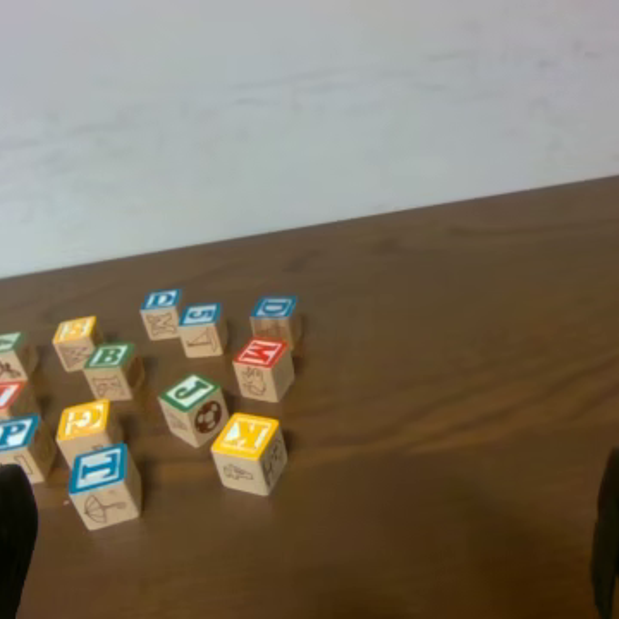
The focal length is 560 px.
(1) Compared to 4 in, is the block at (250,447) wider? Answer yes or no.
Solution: No
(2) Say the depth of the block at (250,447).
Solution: 11.8 in
